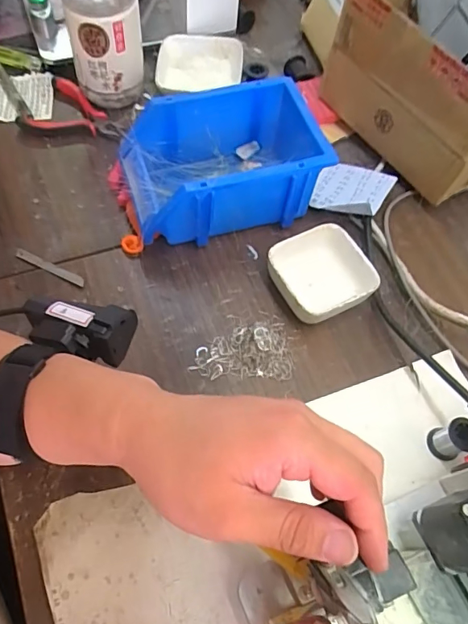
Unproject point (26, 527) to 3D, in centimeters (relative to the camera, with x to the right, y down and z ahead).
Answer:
(-15.8, 16.5, 32.8)

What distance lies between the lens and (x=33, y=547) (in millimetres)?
323

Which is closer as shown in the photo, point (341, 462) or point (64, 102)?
point (341, 462)

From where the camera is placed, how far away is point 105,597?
31.1 centimetres

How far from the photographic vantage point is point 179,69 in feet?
2.032

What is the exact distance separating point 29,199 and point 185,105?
18.7 centimetres

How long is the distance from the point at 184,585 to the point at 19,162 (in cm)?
45.8

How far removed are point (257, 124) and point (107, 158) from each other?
0.545 ft

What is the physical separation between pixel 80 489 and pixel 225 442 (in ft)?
0.620

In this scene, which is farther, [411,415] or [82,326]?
[411,415]

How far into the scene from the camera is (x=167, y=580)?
321 millimetres

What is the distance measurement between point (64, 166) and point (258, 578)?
45.6 centimetres

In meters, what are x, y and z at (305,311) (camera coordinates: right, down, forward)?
(0.061, 0.003, 0.420)

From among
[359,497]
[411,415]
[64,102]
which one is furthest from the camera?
[64,102]

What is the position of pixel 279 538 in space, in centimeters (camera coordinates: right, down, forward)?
(2.1, 10.7, 21.1)

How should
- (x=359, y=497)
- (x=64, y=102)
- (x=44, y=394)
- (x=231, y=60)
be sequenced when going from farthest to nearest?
(x=231, y=60)
(x=64, y=102)
(x=44, y=394)
(x=359, y=497)

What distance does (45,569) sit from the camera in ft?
1.024

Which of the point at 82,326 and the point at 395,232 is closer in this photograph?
the point at 82,326

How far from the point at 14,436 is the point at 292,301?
0.255 m

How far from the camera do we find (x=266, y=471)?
0.705 feet

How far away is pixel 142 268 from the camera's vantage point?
0.456 metres

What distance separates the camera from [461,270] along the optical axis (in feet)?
1.614

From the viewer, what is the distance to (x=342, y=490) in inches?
8.42
